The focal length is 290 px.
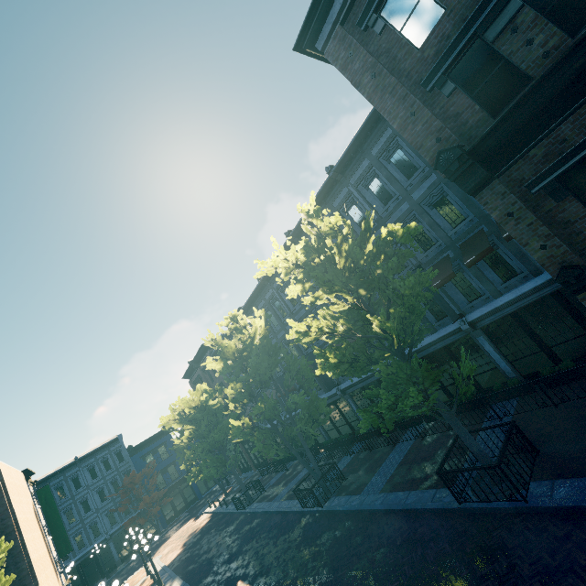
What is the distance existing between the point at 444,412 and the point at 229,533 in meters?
19.9

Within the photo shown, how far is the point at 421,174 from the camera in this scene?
42.9ft

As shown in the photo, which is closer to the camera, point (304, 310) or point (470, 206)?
point (470, 206)

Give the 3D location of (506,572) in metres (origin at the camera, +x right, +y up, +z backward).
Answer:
(4.63, -6.06, -6.35)

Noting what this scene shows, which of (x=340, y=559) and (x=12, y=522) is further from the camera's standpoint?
(x=12, y=522)

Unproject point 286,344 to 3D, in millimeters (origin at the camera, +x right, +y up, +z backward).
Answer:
(-557, -4199, -23781)

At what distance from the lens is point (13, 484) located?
18281 mm

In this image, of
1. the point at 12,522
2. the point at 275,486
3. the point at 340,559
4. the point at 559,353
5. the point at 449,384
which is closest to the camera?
the point at 340,559

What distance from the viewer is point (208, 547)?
67.8 feet

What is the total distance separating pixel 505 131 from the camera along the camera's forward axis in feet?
23.7

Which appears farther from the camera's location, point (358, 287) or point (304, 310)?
point (304, 310)

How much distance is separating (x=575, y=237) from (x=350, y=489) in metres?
13.8

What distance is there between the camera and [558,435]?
886cm

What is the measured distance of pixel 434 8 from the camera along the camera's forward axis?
7.89 metres

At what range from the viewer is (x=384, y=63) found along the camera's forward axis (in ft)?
29.6

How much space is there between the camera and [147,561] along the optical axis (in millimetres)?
28141

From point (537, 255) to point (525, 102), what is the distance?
370cm

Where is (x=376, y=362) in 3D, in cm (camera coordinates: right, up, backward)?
(303, -250, -1060)

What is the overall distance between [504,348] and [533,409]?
2.81m

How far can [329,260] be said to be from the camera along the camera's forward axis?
858cm

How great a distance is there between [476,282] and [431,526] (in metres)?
9.31

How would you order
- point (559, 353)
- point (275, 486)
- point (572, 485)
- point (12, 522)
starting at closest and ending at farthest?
1. point (572, 485)
2. point (559, 353)
3. point (12, 522)
4. point (275, 486)

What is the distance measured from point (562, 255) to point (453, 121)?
4548mm
